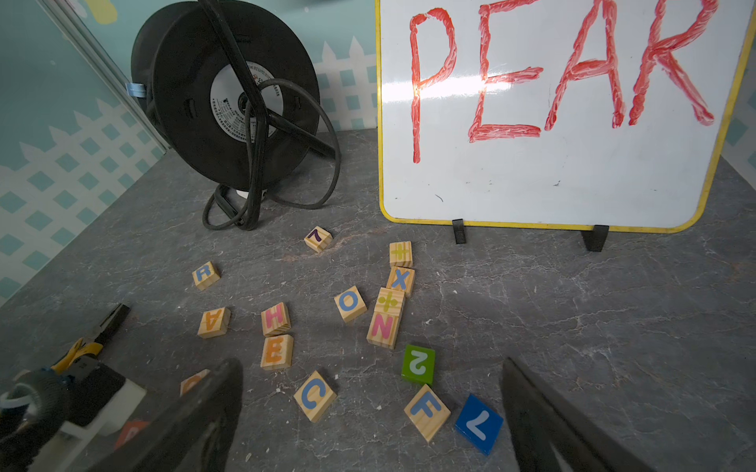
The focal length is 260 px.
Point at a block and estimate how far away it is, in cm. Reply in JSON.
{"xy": [313, 395], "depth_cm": 26.2}
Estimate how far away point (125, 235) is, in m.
0.523
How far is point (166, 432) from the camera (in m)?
0.060
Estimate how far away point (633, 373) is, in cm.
23.7
